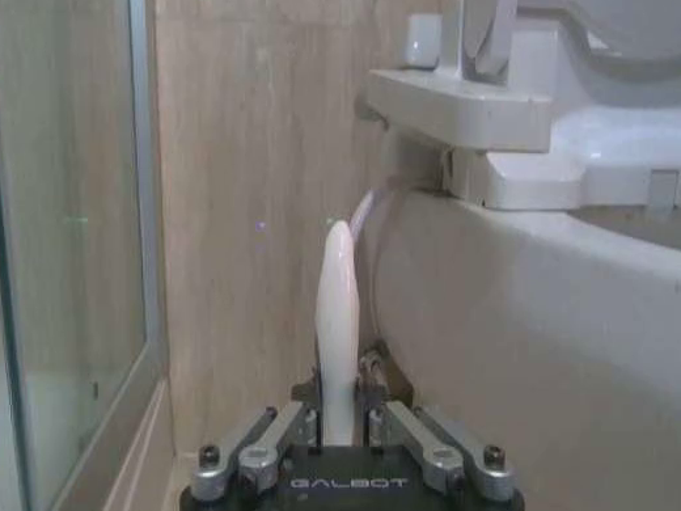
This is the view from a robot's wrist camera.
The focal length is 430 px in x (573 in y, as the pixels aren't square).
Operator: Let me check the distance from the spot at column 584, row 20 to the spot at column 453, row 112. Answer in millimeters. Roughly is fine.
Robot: 242 millimetres.
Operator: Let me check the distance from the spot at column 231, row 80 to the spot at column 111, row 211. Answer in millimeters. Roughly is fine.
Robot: 233 millimetres.
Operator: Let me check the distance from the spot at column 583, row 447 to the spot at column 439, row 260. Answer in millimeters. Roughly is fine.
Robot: 194 millimetres.
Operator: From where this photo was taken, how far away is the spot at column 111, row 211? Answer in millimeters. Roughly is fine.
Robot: 573 millimetres.
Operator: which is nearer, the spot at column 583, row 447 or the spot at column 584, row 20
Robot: The spot at column 583, row 447.
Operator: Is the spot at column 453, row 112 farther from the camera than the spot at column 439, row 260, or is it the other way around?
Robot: The spot at column 439, row 260.
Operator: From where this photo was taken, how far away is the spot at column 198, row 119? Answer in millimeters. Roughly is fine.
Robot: 657 millimetres.
